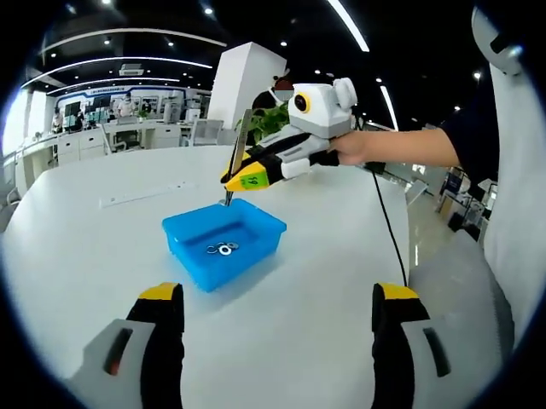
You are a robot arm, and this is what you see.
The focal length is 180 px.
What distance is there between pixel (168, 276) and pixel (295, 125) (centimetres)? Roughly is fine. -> approximately 27 centimetres
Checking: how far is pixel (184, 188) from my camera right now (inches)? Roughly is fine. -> approximately 18 inches
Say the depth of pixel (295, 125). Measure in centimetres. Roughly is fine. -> approximately 23 centimetres
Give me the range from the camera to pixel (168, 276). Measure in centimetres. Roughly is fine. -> approximately 20 centimetres
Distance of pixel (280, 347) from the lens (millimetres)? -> approximately 153 millimetres
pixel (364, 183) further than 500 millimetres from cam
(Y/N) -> Y
